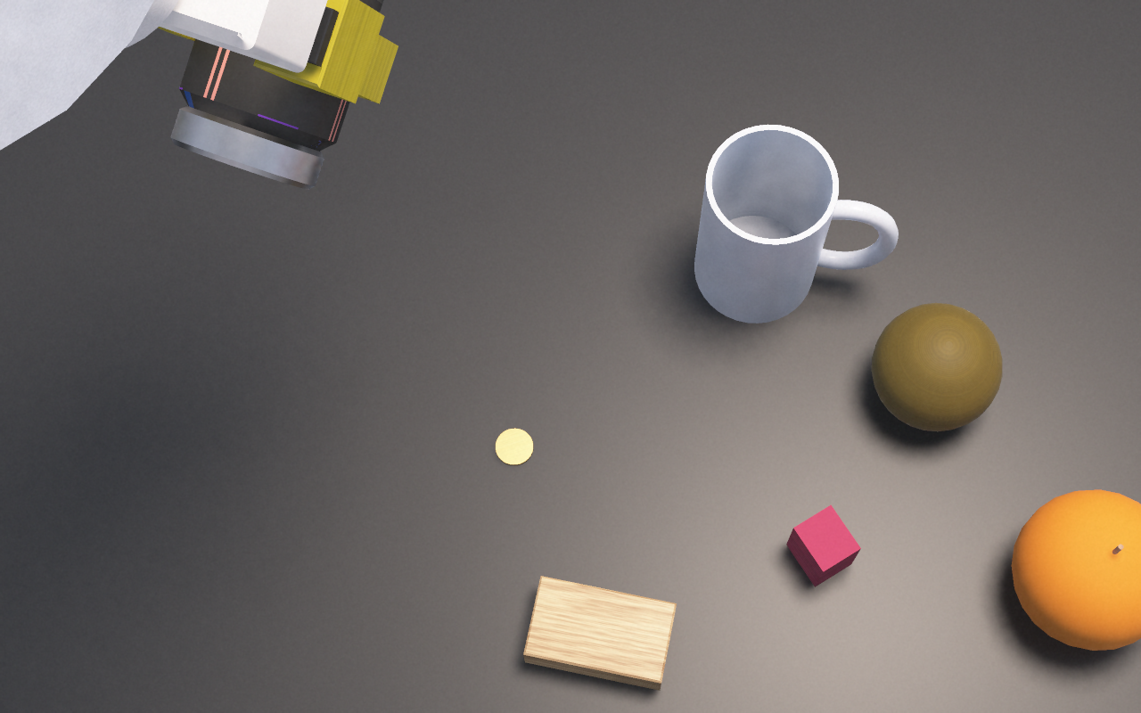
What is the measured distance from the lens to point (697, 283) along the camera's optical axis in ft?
3.09

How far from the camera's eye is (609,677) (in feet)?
2.83

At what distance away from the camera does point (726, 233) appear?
846 mm

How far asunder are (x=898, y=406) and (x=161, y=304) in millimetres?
402

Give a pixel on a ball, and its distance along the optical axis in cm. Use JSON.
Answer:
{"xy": [937, 367], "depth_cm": 85.6}

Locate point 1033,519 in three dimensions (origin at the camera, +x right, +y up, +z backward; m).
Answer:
(0.229, -0.080, -0.847)

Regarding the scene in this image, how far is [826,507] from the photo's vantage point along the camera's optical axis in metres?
0.86

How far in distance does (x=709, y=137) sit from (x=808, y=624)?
11.13 inches

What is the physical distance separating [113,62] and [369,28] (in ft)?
1.58

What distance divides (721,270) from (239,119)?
0.34 metres

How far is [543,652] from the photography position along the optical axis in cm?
85.0

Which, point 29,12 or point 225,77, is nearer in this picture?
point 29,12

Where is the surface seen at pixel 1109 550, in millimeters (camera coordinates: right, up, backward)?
(256, -92, -814)

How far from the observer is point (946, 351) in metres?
0.86

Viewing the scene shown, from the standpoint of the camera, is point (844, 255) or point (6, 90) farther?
point (844, 255)

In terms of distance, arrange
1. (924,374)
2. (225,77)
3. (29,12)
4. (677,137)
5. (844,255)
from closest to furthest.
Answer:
1. (29,12)
2. (225,77)
3. (924,374)
4. (844,255)
5. (677,137)

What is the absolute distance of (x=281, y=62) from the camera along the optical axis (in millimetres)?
513

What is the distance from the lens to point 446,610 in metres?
0.88
